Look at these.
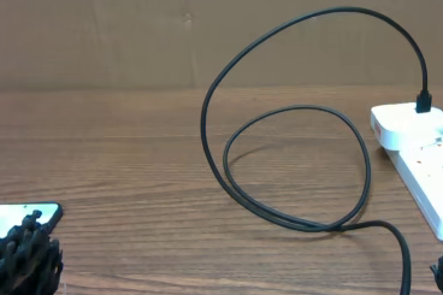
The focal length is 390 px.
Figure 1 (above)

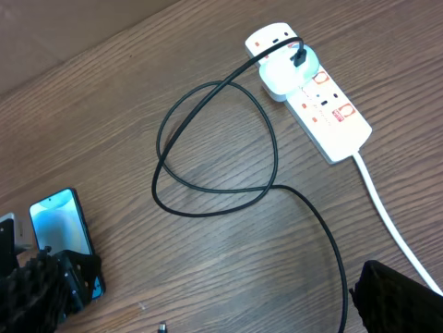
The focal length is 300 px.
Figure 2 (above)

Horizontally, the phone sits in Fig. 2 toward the left.
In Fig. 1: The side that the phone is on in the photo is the left.
